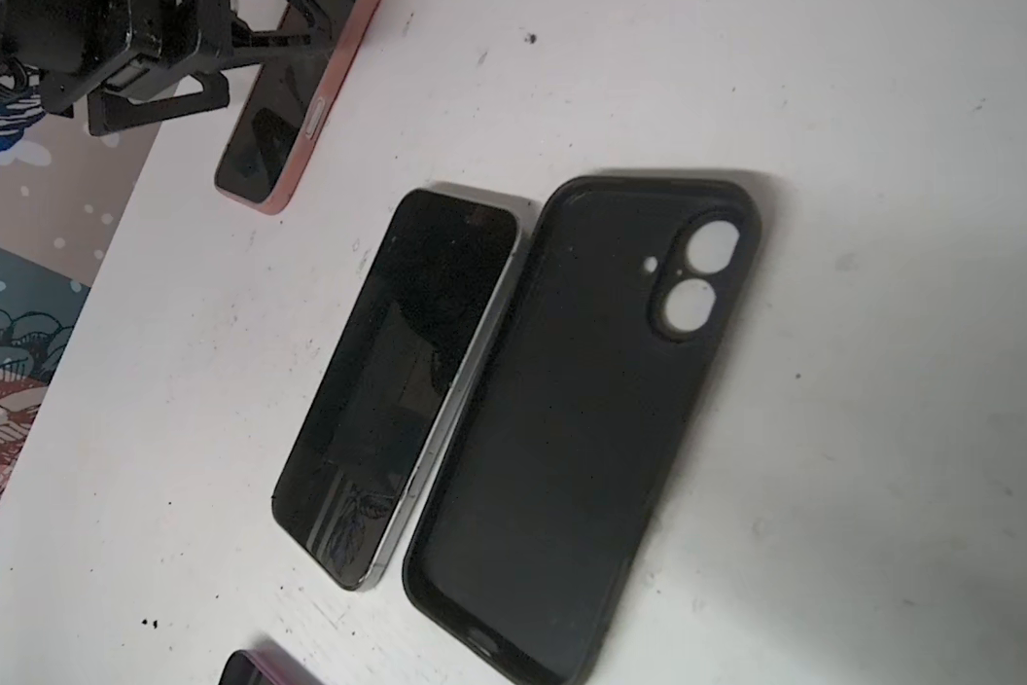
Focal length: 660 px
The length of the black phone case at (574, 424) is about 0.154 m.
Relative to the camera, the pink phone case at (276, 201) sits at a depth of 0.350 m.
